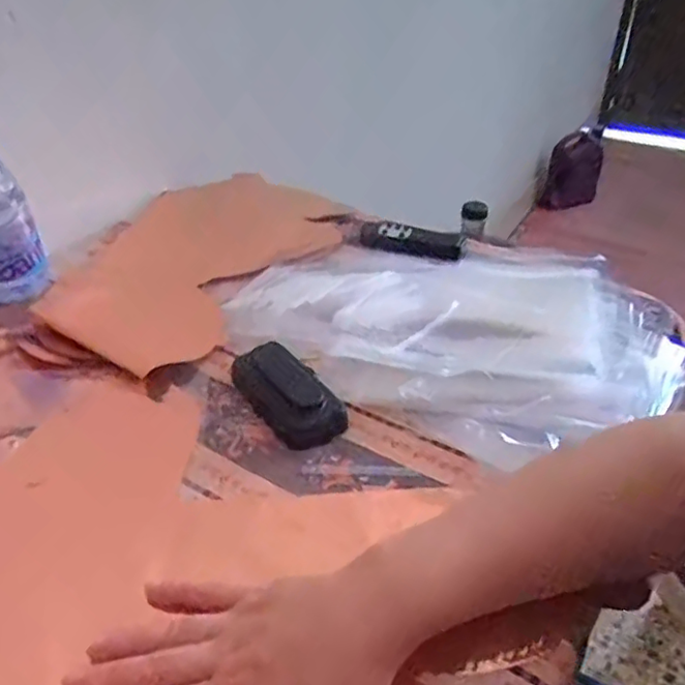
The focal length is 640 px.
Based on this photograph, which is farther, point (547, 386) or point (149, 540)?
point (547, 386)

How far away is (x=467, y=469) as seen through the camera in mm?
431

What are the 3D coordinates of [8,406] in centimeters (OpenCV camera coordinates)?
(-25.0, 4.8, 47.5)

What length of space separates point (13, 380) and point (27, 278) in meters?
0.142

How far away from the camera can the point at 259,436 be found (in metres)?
0.460

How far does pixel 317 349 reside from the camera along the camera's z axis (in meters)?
0.527

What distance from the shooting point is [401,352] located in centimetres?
52.1

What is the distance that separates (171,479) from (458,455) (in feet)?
0.647

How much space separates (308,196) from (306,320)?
23.9 cm

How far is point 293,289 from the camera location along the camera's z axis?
0.571 metres

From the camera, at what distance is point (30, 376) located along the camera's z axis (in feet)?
1.647

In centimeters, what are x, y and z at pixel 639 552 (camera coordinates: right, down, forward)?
(18.0, 12.7, 38.4)

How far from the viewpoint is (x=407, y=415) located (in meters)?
0.467

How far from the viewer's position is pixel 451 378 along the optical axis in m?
0.485

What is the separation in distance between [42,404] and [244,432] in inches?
6.13

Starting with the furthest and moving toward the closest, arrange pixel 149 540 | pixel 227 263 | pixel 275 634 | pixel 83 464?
pixel 227 263, pixel 83 464, pixel 149 540, pixel 275 634

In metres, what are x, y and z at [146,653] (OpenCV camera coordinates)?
(-0.099, 0.157, 0.322)

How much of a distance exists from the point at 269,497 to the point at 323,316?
0.196 meters

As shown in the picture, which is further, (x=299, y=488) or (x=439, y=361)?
(x=439, y=361)

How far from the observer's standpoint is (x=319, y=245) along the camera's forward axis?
683 millimetres

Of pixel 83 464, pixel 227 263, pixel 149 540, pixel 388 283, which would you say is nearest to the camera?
pixel 149 540

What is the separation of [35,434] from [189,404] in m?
0.108

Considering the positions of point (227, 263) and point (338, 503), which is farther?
point (227, 263)
